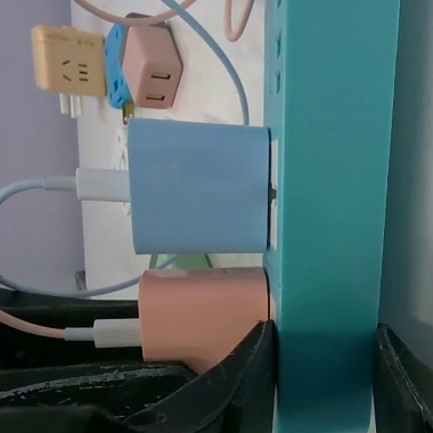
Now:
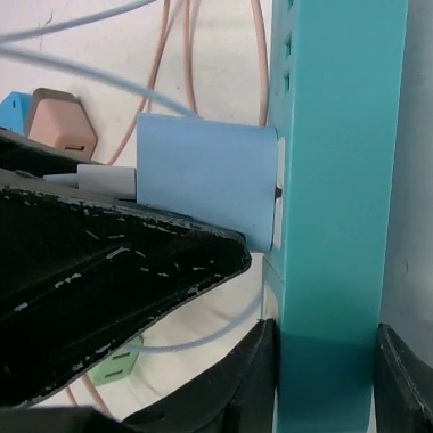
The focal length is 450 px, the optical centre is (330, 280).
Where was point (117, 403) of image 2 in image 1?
hidden
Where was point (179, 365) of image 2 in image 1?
hidden
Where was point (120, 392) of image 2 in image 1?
hidden
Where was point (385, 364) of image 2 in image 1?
on the gripper
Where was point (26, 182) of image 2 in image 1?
moved
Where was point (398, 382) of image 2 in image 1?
on the gripper
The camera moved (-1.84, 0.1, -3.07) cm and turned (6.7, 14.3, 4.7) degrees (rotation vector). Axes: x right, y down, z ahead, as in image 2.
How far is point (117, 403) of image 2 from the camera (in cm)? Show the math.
Match in image 1: hidden, so can't triangulate
Estimated depth ≈ 31.6 cm
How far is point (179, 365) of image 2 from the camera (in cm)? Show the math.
Match in image 1: hidden, so can't triangulate
Estimated depth ≈ 26.3 cm
